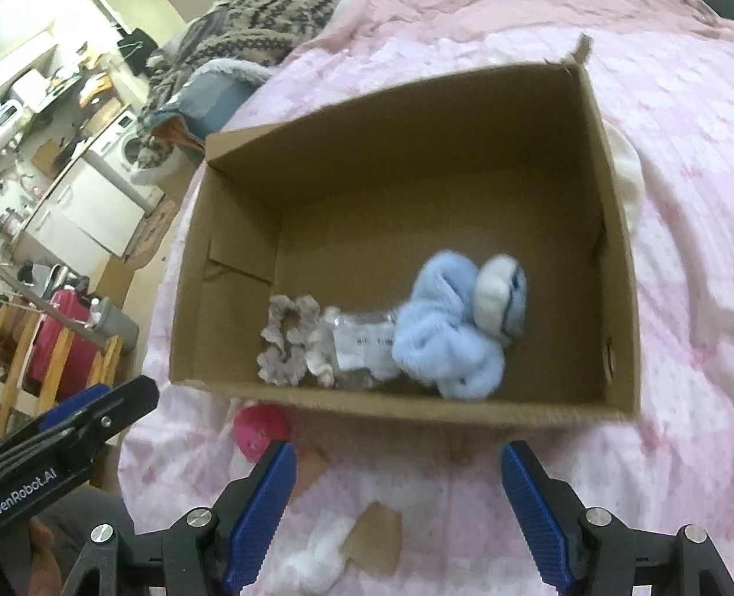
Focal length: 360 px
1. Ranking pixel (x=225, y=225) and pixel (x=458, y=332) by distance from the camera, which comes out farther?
pixel (x=225, y=225)
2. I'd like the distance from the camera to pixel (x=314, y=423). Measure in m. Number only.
0.258
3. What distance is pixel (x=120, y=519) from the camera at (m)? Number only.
0.277
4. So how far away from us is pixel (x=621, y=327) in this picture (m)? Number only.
0.126
